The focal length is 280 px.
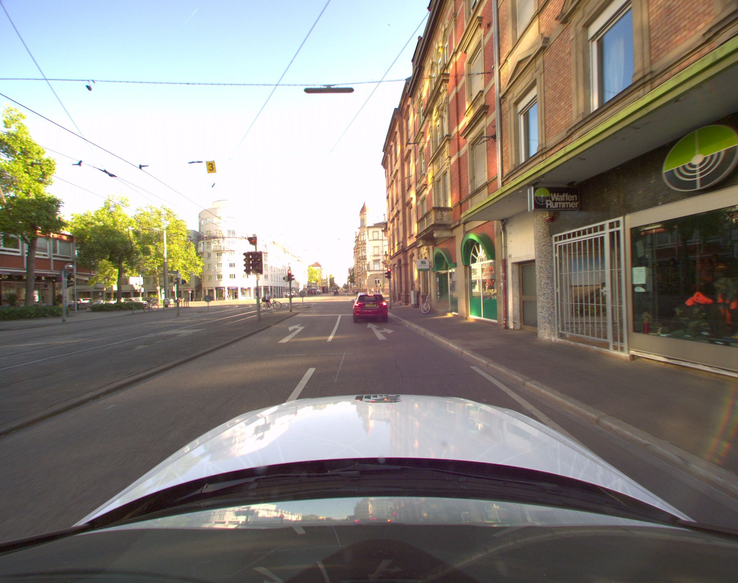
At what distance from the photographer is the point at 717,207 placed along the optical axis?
153 inches

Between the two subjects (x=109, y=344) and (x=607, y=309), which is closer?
(x=607, y=309)

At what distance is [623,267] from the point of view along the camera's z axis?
207 inches

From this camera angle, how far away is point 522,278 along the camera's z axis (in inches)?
356

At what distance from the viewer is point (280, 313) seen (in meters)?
18.2

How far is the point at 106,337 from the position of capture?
9752mm

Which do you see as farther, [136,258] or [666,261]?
[136,258]

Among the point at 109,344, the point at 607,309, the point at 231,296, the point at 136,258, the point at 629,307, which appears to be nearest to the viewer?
the point at 629,307

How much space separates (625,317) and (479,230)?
6473 millimetres

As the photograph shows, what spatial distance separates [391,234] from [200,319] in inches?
753

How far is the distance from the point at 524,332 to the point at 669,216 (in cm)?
469

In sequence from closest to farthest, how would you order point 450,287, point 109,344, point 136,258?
point 109,344 < point 450,287 < point 136,258

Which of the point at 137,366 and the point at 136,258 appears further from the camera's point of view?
the point at 136,258

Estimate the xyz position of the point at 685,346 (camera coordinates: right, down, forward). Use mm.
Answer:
(4851, 872, 4299)

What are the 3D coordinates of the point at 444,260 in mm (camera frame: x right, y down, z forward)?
(3982, -1626, 15666)

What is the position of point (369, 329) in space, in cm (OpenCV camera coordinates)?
(-17, 156, 1108)

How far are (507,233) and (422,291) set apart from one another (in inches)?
404

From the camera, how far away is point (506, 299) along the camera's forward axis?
31.0 ft

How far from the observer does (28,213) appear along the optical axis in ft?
65.5

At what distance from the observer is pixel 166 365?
5.60 meters

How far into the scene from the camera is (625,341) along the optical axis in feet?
17.2

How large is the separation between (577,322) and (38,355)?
1345 centimetres

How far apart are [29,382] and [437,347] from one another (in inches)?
316
